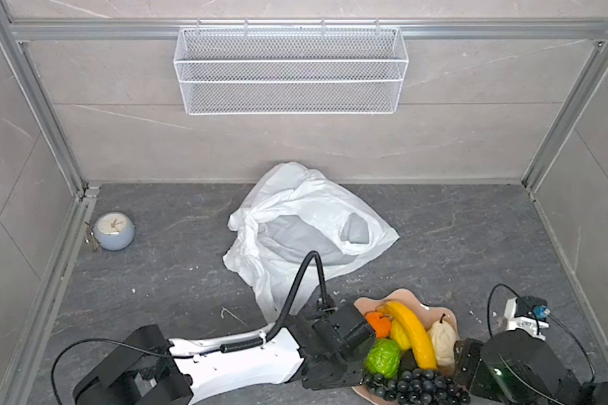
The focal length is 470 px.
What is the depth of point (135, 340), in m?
0.487
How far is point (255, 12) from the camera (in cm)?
92.1
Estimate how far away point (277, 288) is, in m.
1.000
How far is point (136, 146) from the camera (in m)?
1.174
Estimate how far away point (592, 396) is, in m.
0.496
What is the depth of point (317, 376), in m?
0.649
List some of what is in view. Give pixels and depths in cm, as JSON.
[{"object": "dark fake grapes bunch", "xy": [433, 391], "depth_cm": 79.1}, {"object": "white wire mesh basket", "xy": [369, 76], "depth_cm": 89.6}, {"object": "small grey-white round pot", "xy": [113, 230], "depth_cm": 108.1}]
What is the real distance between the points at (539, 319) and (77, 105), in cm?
101.7
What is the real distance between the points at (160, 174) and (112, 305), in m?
0.393
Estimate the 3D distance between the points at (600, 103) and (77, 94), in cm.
114.6
